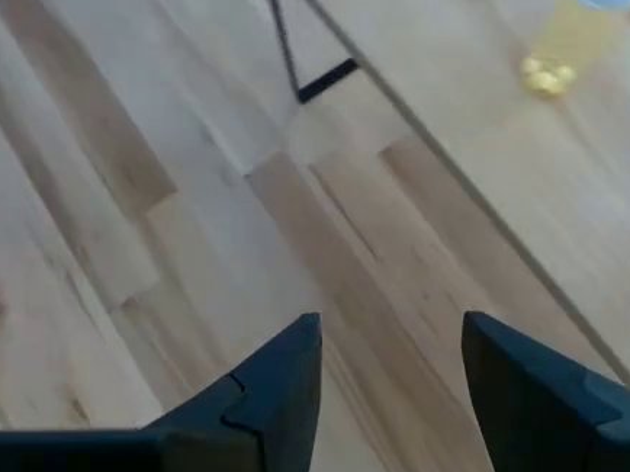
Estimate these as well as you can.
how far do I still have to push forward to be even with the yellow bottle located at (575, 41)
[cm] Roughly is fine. Around 11 cm forward.
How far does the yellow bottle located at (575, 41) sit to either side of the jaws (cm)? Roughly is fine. Should be 8 cm right.
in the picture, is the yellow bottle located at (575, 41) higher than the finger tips Yes.
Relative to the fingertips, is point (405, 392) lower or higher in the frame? Point (405, 392) is lower in the frame.
